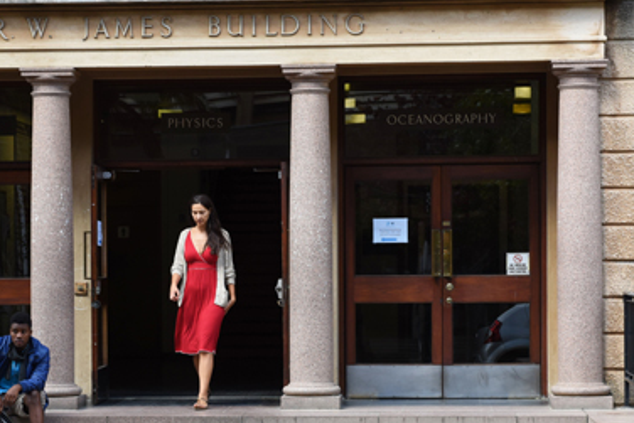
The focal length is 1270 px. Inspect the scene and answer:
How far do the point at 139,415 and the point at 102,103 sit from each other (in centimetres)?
363

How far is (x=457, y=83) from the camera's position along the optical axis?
13.5 m

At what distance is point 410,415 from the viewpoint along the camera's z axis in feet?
38.6

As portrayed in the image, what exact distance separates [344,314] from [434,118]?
2.25 metres

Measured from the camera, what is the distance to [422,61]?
12.3 metres

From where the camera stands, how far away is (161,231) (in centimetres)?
1961

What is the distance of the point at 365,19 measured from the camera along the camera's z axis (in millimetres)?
12274

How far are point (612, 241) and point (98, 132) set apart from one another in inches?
211

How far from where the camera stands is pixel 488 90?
13.5m

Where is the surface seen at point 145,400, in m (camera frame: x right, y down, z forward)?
(-1.78, 1.96, 13.06)

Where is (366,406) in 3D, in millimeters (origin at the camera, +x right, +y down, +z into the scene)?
(491, 1924, 12489)

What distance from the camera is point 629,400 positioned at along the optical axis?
12209 mm

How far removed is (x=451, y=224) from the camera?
13.4m

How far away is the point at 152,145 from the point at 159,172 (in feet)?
19.1

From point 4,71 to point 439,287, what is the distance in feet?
16.3

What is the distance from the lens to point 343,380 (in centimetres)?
1331

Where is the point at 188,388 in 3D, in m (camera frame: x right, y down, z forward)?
(-1.45, 2.00, 14.21)

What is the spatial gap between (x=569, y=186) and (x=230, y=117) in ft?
11.8
